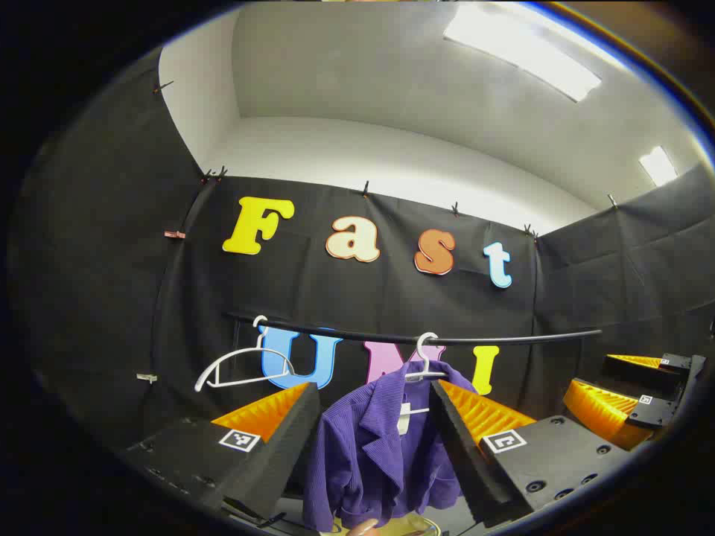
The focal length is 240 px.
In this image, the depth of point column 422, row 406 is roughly 42.0 cm.
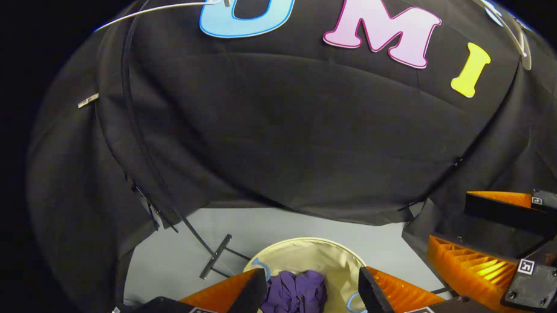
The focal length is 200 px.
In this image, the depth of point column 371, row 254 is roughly 61.8 cm.
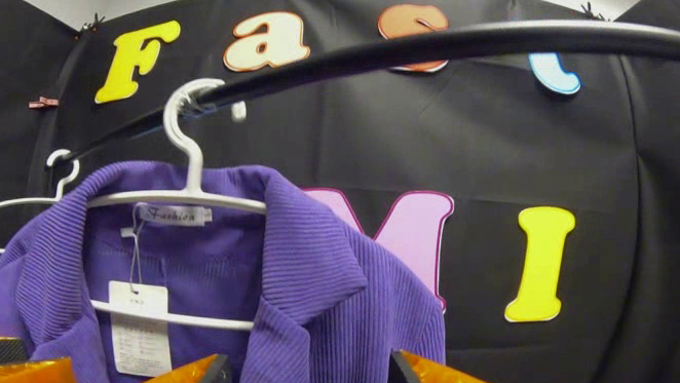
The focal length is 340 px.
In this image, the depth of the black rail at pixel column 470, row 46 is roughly 12.4 cm.
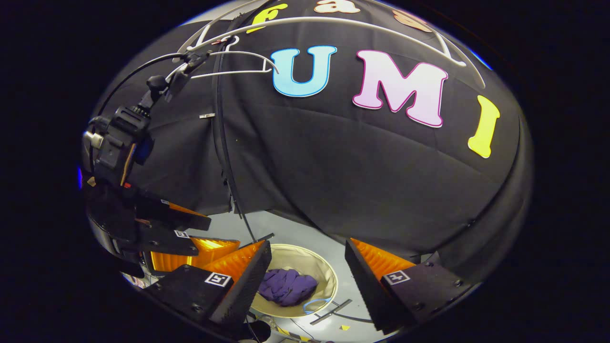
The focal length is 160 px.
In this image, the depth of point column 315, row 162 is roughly 65.7 cm.
